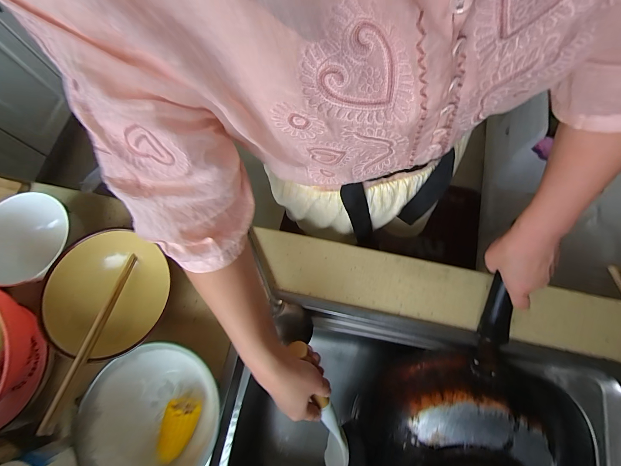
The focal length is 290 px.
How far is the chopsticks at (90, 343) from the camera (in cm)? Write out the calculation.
Edges: (132, 254), (43, 436)
Physical size ≈ 26.7 cm
Size in pixels = √((132 - 43)² + (436 - 254)²) = 203 px
Depth = focal length × physical size / size in pixels = 290 × 26.7 / 203 = 38.1 cm
